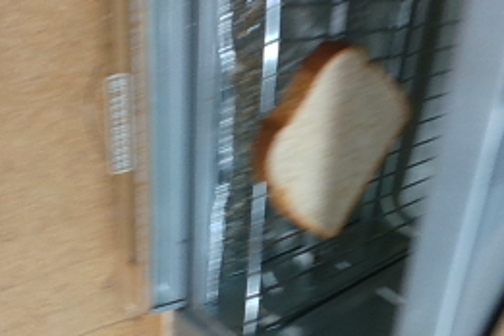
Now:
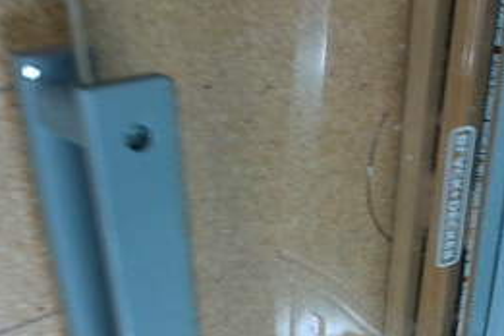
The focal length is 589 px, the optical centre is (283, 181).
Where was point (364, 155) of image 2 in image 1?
[79, 95]
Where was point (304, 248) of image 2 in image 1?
[31, 162]
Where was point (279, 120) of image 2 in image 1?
out of view
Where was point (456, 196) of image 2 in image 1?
[118, 122]
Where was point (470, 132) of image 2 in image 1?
[120, 77]
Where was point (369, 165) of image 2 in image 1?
[87, 103]
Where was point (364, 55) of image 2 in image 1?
[69, 19]
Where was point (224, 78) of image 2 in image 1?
out of view
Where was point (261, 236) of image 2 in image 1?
out of view
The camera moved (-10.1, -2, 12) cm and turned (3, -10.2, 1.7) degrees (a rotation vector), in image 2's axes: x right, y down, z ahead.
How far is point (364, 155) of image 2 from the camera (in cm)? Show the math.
Same point in image 1: (79, 95)
Lens distortion: small
Without the rotation = (79, 95) rotated by (-3, 10.2, -1.7) degrees = (190, 134)
Disparity in x = 190 - 364 = -174 px
Pixels from centre = 190 - 283 = -93 px
Depth = (focal length * move right - pixels from centre * move ahead) / disparity = (589 * (-10.1) - (-93) * 12) / (-174) = (-5948.9 - (-1116)) / (-174) = -4832.9 / (-174) = 27.8 cm
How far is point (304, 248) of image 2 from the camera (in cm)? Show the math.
Same point in image 1: (31, 162)
Lens distortion: small
Without the rotation = (31, 162) rotated by (-3, 10.2, -1.7) degrees = (147, 199)
Disparity in x = 147 - 304 = -157 px
Pixels from centre = 147 - 283 = -136 px
Depth = (focal length * move right - pixels from centre * move ahead) / disparity = (589 * (-10.1) - (-136) * 12) / (-157) = (-5948.9 - (-1632)) / (-157) = -4316.9 / (-157) = 27.5 cm
